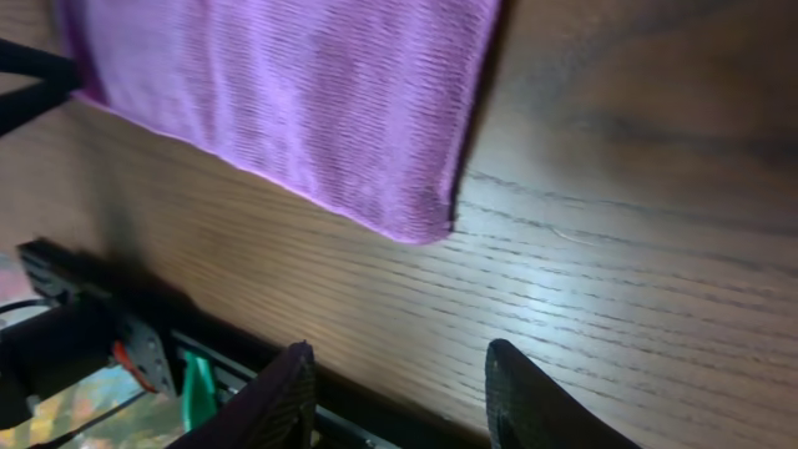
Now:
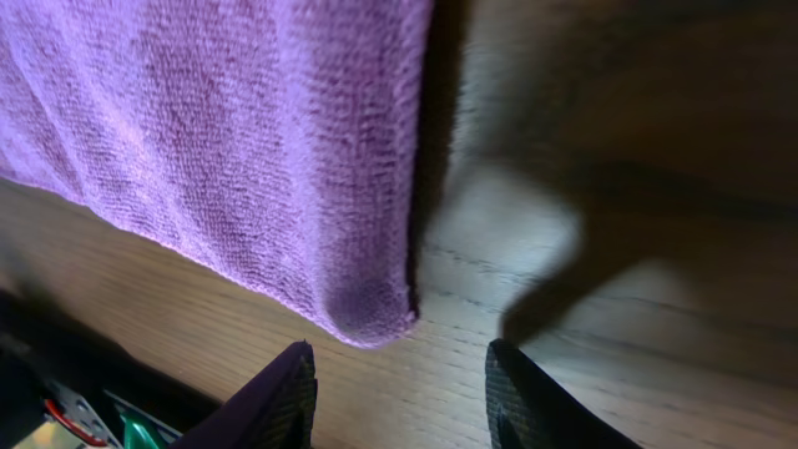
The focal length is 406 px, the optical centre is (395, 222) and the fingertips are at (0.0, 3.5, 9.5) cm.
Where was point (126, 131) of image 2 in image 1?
[275, 95]
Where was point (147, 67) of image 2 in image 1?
[315, 51]
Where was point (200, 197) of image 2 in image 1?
[320, 138]
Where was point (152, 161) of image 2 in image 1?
[294, 110]
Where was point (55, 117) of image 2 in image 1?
[223, 83]
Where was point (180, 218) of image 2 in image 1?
[300, 153]
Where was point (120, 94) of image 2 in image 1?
[286, 67]
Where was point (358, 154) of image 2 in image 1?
[442, 97]
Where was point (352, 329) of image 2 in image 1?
[406, 227]
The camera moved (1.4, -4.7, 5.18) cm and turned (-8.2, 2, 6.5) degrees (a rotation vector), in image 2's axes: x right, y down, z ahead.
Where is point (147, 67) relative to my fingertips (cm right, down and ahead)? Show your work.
Same point in image 1: (315, 51)
Lens distortion: small
With the camera's turn undone = (315, 51) rotated by (8.2, -2, -6.5) degrees = (270, -12)
Shift in x = 270 - 147 = 123 px
Pixels from centre = 270 - 395 = -125 px
Depth = (focal length * move right - pixels from centre * move ahead) / shift = (406 * 1.4 - (-125) * 5.18) / 123 = (568.4 - (-647.5)) / 123 = 1215.9 / 123 = 9.9 cm
Right of the camera = (x - centre x) * depth / focal length = (147 - 395) * 9.9 / 406 = -6.0 cm
Down from the camera = (y - centre y) * depth / focal length = (67 - 222) * 9.9 / 406 = -3.8 cm
From the fingertips = (right, down, depth) - fingertips = (-6.0, -3.8, 9.9) - (0.0, 3.5, 9.5) = (-6.0, -7.3, 0.4) cm
Between the fingers? no
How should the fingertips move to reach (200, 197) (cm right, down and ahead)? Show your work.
Same point in image 1: (320, 138)
Lens distortion: small
With the camera's turn undone = (320, 138) rotated by (8.2, -2, -6.5) degrees = (289, 85)
Shift in y = 85 - 197 = -112 px
Pixels from centre = 85 - 222 = -137 px
Depth = (focal length * move down - pixels from centre * move ahead) / shift = (406 * (-4.7) - (-137) * 5.18) / (-112) = (-1908.2 - (-709.66)) / (-112) = -1198.54 / (-112) = 10.7 cm
Right of the camera = (x - centre x) * depth / focal length = (200 - 395) * 10.7 / 406 = -5.1 cm
Down from the camera = (y - centre y) * depth / focal length = (197 - 222) * 10.7 / 406 = -0.7 cm
From the fingertips = (right, down, depth) - fingertips = (-5.1, -0.7, 10.7) - (0.0, 3.5, 9.5) = (-5.1, -4.2, 1.2) cm
Between the fingers? no
